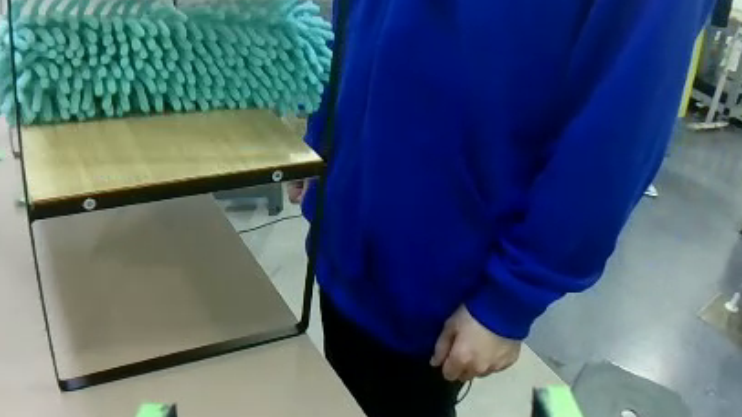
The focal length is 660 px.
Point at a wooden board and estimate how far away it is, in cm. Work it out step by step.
Location: (130, 160)
Edge pixels: (25, 171), (306, 146)
Apparent size = sqrt((306 - 25)**2 + (171 - 146)**2) = 282 px
Real size ~ 19.8 cm
Distance from the camera = focal length * real size / apparent size = 660 * 19.8 / 282 = 46.3 cm
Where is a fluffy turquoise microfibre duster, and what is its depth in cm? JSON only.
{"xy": [94, 57], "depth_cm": 45.9}
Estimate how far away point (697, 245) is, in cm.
242.3
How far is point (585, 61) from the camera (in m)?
0.45
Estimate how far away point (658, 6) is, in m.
0.40
